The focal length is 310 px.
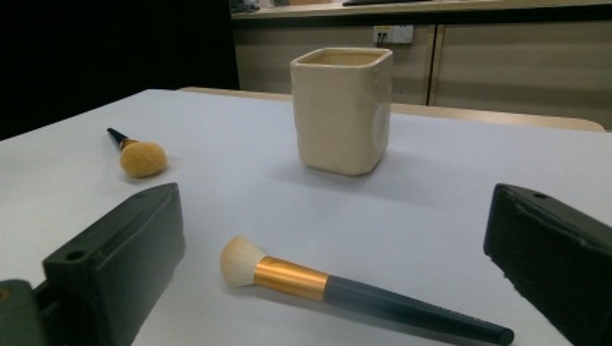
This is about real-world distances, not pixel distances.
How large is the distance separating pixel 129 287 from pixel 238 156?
31.2 cm

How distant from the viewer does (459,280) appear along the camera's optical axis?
0.197 metres

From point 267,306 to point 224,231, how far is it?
8.5 cm

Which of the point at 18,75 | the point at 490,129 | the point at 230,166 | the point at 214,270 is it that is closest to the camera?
the point at 214,270

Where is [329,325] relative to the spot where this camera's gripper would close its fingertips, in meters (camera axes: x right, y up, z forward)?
(0.005, -0.081, 0.067)

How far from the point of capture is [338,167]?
30.8 cm

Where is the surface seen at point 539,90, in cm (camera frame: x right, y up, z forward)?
(95.5, 33.7, 127.1)

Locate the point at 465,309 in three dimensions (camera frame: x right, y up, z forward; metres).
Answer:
(0.093, -0.079, 0.181)

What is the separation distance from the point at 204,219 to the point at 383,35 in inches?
54.01

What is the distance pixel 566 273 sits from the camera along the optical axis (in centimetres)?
6.3

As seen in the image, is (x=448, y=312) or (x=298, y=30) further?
(x=298, y=30)

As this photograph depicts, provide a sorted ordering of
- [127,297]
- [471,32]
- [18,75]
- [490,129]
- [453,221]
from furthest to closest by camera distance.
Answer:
[471,32]
[18,75]
[490,129]
[453,221]
[127,297]

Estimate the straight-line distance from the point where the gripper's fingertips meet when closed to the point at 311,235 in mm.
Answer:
139

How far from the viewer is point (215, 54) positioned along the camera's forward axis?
1.404 m

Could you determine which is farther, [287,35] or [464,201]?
[287,35]

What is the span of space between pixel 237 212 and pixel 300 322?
12.3 cm

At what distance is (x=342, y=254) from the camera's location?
0.740 feet

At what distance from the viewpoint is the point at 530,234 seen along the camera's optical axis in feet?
0.231

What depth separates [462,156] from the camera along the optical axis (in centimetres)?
33.2

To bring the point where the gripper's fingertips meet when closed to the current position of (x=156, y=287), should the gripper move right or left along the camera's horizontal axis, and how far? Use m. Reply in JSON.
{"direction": "left", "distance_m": 0.045}

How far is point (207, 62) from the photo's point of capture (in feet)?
4.575

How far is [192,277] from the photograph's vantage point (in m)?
0.218

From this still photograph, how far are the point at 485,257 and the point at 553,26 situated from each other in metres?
1.375

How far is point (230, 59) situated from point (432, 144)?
1289 millimetres

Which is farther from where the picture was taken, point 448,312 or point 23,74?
point 23,74

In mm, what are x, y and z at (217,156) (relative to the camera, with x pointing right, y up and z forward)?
(-106, 19, 376)

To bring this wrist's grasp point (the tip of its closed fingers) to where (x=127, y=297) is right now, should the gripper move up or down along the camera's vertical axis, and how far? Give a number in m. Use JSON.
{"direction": "down", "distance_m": 0.020}
